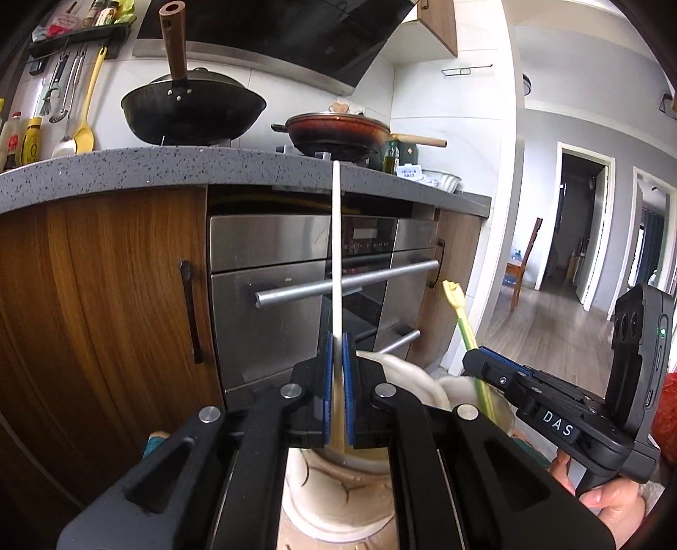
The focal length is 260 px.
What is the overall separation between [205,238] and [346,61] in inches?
37.80

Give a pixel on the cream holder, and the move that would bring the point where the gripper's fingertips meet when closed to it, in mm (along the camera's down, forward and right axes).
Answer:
[338,491], offset (71, -34, 2)

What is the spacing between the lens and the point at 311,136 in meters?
0.650

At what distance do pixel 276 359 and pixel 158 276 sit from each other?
0.840ft

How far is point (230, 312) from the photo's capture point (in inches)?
13.93

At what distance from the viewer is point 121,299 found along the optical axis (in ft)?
0.781

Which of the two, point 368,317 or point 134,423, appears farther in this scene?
point 368,317

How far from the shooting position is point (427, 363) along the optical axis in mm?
1020

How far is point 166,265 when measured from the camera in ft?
0.892

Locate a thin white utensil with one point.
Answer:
(337,254)

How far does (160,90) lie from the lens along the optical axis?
294 millimetres

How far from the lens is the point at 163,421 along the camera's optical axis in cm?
31.1

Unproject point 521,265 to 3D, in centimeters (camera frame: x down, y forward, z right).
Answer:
(-10.5, 184.2, 161.7)

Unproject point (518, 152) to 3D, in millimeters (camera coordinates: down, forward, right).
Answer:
(-531, 805, 774)

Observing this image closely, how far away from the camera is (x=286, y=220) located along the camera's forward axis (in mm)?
370

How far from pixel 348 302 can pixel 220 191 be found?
327 mm

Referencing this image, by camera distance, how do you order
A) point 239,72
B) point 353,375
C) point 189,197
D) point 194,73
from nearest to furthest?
1. point 353,375
2. point 189,197
3. point 194,73
4. point 239,72

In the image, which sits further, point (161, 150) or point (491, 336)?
point (491, 336)

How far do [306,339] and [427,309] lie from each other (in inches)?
18.77
